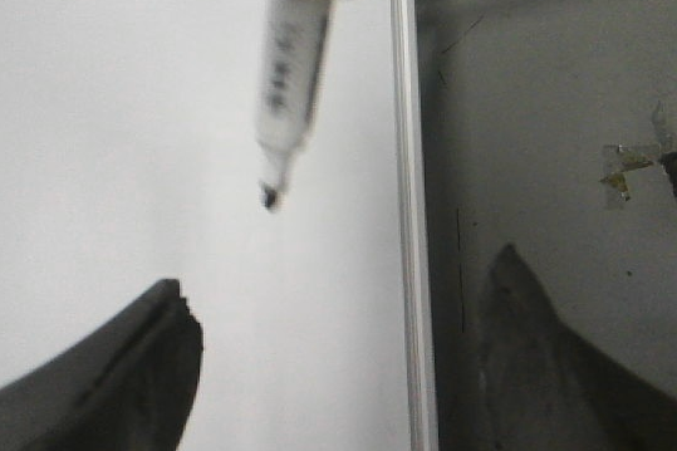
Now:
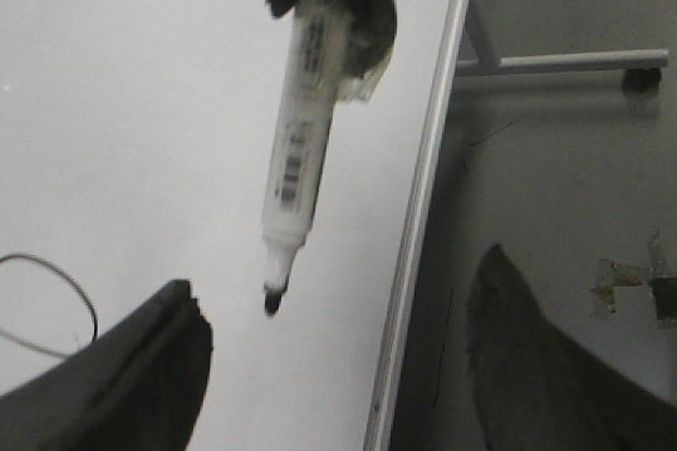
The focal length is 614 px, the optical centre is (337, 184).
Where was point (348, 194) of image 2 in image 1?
[329, 231]
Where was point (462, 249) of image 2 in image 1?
[458, 167]
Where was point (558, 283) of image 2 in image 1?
[564, 181]
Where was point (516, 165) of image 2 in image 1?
[495, 64]
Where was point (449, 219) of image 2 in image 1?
[437, 138]
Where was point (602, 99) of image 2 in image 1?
out of view
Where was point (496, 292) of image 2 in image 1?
on the gripper
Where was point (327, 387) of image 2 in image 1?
out of view
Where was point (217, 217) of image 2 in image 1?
hidden
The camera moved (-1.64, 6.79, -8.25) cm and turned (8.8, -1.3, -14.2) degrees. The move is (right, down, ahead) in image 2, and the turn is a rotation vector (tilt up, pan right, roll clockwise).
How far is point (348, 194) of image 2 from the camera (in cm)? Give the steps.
Same point in image 1: (329, 231)
Lens distortion: small
Without the rotation = (329, 231) rotated by (-8.8, 1.3, 14.2) degrees = (319, 325)
Parallax in y = 325 - 194 = 131 px
Pixels from centre = 325 - 184 = 141 px
Depth = (focal length · move down - pixels from centre · move ahead) / parallax = (614 · 6.79 - 141 · (-8.25)) / 131 = (4169.06 - (-1163.25)) / 131 = 5332.31 / 131 = 40.7 cm
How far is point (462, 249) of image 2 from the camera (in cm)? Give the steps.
Same point in image 1: (458, 167)
Lens distortion: small
Without the rotation = (458, 167) rotated by (-8.8, 1.3, 14.2) degrees = (463, 294)
Parallax in y = 294 - 249 = 45 px
Pixels from centre = 294 - 184 = 110 px
Depth = (focal length · move down - pixels from centre · move ahead) / parallax = (614 · 6.79 - 110 · (-8.25)) / 45 = (4169.06 - (-907.5)) / 45 = 5076.56 / 45 = 112.8 cm
